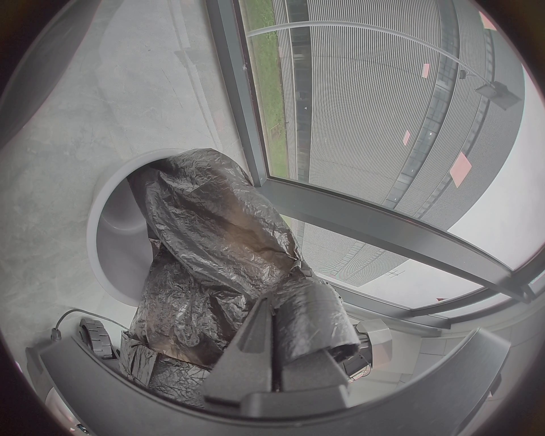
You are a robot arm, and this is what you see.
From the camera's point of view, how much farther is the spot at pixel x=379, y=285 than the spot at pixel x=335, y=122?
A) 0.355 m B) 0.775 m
B
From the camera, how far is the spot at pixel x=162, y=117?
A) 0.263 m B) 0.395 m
A
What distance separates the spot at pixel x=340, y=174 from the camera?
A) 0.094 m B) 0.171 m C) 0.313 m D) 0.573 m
D
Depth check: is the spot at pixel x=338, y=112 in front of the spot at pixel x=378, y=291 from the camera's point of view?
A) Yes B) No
A
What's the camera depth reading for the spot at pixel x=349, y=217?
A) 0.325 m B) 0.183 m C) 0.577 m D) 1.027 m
C
